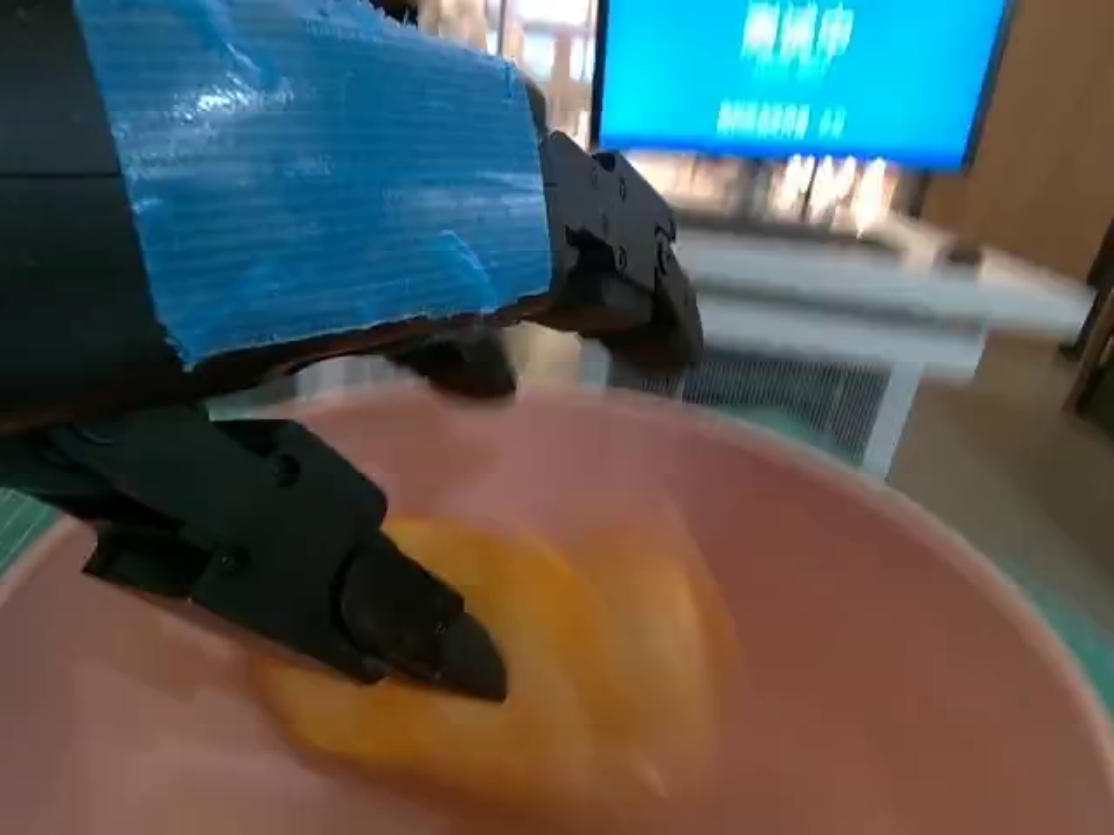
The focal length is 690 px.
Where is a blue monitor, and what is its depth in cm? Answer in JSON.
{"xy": [763, 79], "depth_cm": 102.6}
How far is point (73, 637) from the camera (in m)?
0.124
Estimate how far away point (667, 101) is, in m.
1.053
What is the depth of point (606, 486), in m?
0.231
